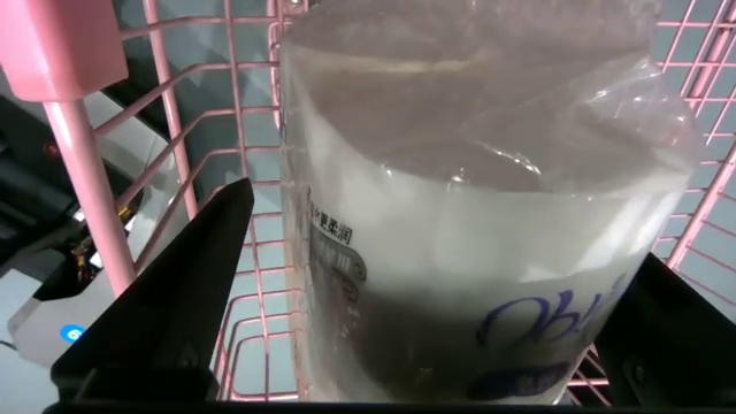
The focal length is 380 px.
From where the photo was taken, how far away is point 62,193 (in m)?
0.609

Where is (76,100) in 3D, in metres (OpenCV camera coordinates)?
(-0.066, -0.024, 0.086)

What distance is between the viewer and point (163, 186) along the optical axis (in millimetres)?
601

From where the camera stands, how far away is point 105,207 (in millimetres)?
104

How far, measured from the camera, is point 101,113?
21.15 inches

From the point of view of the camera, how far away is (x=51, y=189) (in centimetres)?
60.0

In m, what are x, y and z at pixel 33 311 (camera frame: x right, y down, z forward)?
(-0.634, 0.202, 0.715)

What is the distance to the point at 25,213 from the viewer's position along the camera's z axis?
0.617 metres

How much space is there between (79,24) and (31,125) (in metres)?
0.615

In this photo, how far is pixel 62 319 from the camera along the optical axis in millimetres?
740

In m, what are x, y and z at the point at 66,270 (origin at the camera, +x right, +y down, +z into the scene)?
(-0.608, 0.133, 0.759)

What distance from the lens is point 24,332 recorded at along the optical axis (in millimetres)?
745

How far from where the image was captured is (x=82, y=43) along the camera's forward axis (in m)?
0.085
